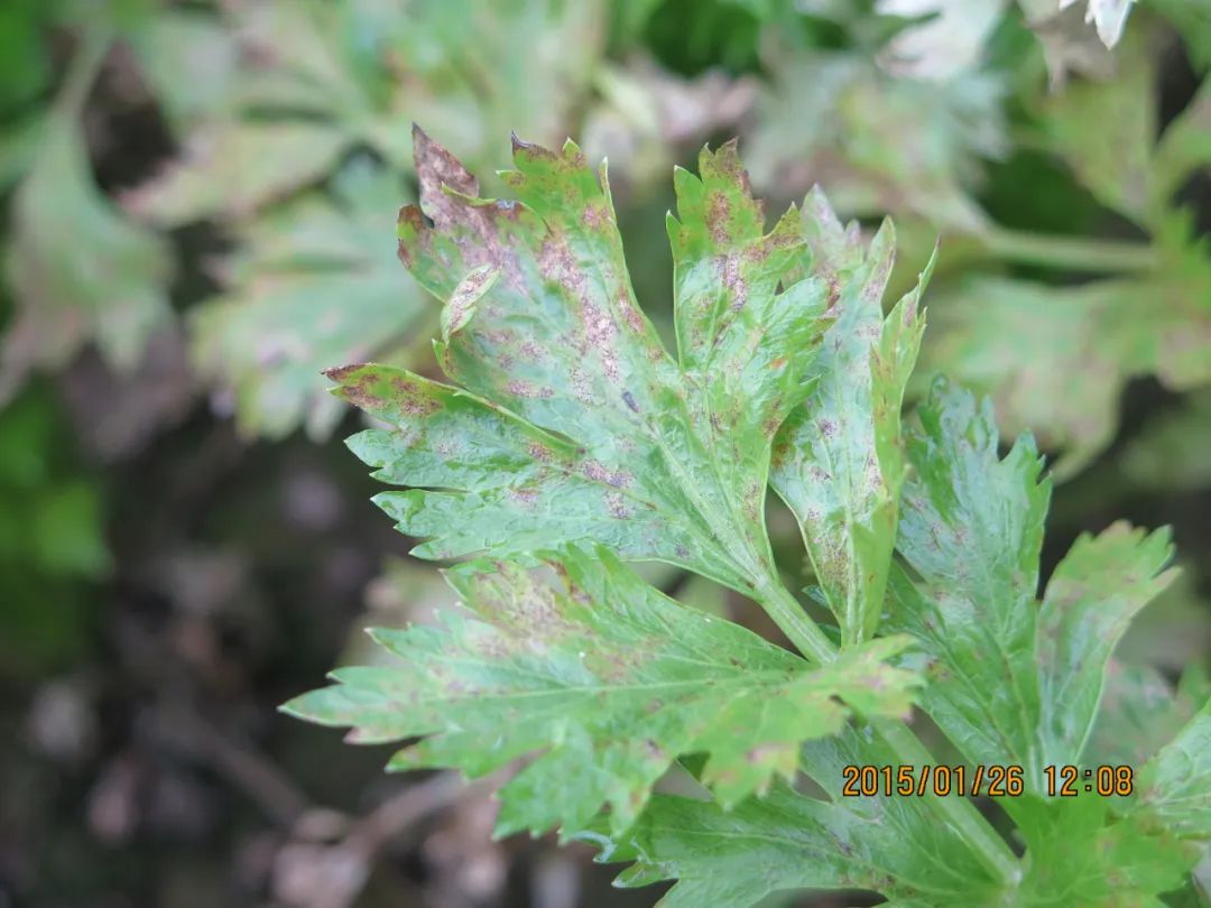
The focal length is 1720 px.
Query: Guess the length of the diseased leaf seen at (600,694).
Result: Approximately 6.0 centimetres.
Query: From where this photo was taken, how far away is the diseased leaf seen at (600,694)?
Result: Approximately 17.0 centimetres.
